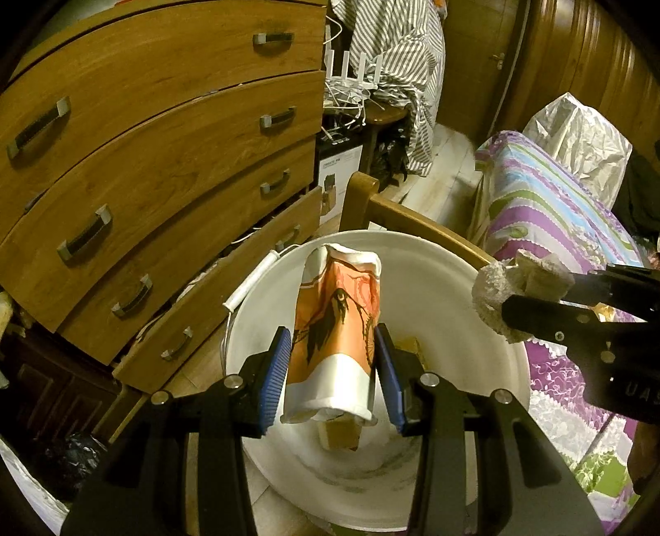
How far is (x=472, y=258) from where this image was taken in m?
0.256

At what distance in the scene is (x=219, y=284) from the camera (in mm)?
590

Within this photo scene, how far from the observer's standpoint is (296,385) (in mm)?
93

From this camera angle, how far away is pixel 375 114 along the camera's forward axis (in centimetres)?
77.6

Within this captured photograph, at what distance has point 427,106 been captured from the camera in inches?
39.94

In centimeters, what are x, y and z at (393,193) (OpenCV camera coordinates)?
(29.3, -38.8, 116.6)

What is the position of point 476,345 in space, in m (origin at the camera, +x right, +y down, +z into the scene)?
(0.146, 0.073, 0.223)

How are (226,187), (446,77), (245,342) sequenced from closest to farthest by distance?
(245,342)
(226,187)
(446,77)

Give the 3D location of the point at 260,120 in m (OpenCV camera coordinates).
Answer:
(-0.147, -0.310, 0.431)

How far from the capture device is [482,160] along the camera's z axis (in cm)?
102.9

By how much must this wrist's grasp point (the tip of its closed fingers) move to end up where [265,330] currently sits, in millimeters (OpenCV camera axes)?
(-58, 13, 75)

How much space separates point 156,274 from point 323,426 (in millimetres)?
410

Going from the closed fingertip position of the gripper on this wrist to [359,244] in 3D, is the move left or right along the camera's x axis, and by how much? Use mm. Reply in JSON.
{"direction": "right", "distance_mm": 25}

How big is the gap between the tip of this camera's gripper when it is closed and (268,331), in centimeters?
10.1

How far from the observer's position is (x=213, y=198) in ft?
1.498

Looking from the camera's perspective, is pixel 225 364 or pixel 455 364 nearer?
pixel 225 364

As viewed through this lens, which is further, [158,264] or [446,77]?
[446,77]

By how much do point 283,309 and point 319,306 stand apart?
132 mm

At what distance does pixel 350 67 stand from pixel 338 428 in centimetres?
119.8

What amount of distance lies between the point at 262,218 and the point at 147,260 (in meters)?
0.351

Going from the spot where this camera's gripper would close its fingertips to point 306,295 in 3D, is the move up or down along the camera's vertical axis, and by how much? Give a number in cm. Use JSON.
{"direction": "up", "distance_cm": 2.5}

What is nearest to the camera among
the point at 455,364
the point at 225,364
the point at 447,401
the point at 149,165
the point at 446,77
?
the point at 447,401

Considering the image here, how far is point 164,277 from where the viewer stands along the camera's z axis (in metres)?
0.437

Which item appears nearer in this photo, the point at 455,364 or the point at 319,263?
the point at 319,263

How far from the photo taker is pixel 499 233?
1.265ft

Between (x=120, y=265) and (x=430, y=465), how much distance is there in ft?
1.585

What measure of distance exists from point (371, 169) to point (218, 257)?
68.3 cm
